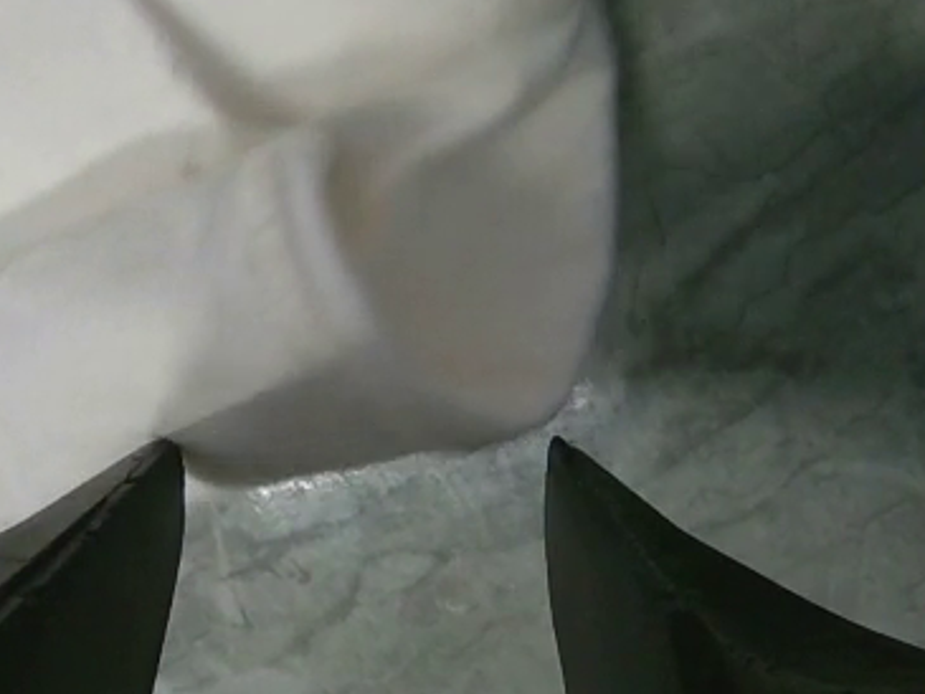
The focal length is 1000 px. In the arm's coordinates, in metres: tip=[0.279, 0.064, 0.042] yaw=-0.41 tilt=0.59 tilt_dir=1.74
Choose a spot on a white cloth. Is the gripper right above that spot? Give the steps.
White cloth: pixel (51, 107)
Spot straight below the gripper: (419, 397)
Offset right in the picture ≈ -0.070 m
Offset up in the picture ≈ 0.046 m
Picture right, in the arm's axes = (cos(yaw), sin(yaw)) = (cos(-0.41), sin(-0.41)) = (0.917, -0.399)
Picture up, in the arm's axes = (-sin(yaw), cos(yaw)) = (0.399, 0.917)
Move = offset right · picture right + offset up · picture up = -0.070 · (0.917, -0.399) + 0.046 · (0.399, 0.917) = (-0.046, 0.070) m
Goal = tip + move = (0.279, 0.064) + (-0.046, 0.070) = (0.233, 0.134) m
Distance to move = √((-0.046)² + 0.070²) = 0.084 m
Lined up (within 0.02 m)? 0.084 ≥ 0.02, so no
